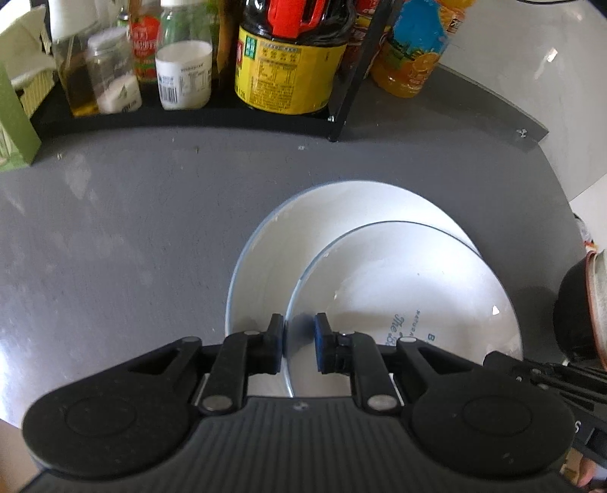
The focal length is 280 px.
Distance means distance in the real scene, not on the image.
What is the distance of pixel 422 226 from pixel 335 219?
6.0 centimetres

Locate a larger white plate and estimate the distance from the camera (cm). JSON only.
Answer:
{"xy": [326, 220], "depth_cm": 18.0}

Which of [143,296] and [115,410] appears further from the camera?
[143,296]

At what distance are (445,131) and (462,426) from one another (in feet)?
1.324

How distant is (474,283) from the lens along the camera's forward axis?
0.578 feet

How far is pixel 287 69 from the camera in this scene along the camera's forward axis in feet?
0.641

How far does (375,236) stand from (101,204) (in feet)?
0.726

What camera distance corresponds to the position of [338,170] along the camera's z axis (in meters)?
0.260

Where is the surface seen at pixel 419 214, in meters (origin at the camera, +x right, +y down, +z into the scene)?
(0.088, -0.028, 0.194)

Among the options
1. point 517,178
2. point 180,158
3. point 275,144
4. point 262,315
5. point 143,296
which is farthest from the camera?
point 517,178

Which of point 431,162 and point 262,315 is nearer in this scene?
point 262,315

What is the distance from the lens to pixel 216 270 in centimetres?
19.7

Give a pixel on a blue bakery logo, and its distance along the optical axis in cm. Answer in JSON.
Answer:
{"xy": [398, 325], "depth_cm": 17.9}

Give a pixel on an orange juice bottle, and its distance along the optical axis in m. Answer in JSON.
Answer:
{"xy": [413, 49], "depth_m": 0.272}

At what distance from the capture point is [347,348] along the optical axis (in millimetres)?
100

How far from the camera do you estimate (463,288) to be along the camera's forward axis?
17.9 centimetres

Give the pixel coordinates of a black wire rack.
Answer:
(341, 94)

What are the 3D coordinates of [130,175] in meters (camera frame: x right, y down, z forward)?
(-0.151, -0.068, 0.212)

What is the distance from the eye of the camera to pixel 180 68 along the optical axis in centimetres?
19.4

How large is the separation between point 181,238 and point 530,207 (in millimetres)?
478

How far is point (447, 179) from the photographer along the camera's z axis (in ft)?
0.969
